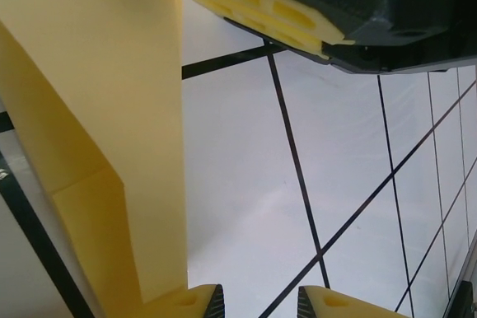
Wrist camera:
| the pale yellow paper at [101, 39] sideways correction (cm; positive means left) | 4.2 |
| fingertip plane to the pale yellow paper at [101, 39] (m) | 0.024 |
